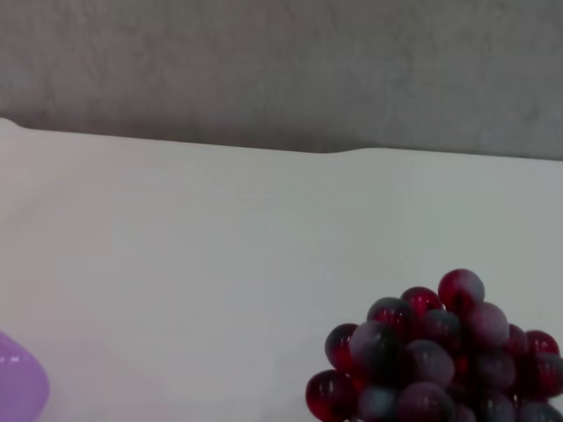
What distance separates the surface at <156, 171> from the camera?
0.488 m
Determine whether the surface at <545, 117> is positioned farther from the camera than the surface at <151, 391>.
Yes
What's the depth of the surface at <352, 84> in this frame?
0.496 m
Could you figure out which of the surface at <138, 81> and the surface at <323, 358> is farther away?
The surface at <138, 81>
